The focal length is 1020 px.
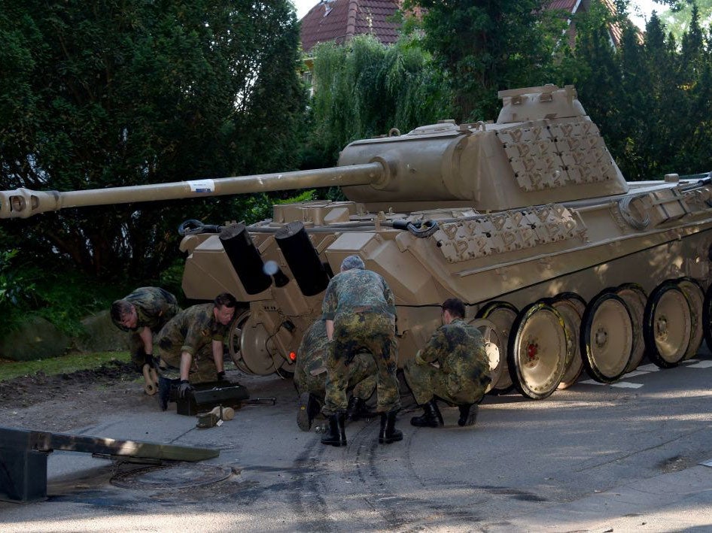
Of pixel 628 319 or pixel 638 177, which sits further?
pixel 638 177

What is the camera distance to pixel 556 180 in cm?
1136

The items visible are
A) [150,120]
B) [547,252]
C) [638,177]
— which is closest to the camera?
[547,252]

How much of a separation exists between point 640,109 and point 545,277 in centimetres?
933

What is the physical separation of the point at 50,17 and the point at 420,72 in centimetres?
1093

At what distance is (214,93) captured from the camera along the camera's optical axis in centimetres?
1453

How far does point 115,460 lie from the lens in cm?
809

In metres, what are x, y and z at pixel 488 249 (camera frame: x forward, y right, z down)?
(9.84, 1.28, -0.17)

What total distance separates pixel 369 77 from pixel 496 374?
14.3 metres

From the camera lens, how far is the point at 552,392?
10531 mm

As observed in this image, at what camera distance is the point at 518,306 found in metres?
10.5

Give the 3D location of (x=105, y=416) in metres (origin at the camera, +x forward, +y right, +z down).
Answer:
(10.08, -2.47, 1.48)

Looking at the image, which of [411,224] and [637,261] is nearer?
[411,224]

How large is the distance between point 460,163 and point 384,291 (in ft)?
8.89

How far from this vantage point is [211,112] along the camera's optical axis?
48.2ft

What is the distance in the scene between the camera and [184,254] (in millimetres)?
16781

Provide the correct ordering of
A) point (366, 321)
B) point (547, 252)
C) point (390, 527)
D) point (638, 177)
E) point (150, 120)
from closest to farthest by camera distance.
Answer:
point (390, 527)
point (366, 321)
point (547, 252)
point (150, 120)
point (638, 177)

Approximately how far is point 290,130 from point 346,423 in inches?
309

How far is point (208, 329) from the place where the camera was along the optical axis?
33.9 feet

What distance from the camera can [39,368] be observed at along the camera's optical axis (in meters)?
12.8

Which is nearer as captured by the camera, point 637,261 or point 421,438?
point 421,438

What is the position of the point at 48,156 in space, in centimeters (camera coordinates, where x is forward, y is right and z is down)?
(1368, -411, -147)

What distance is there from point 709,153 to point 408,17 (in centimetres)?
1026
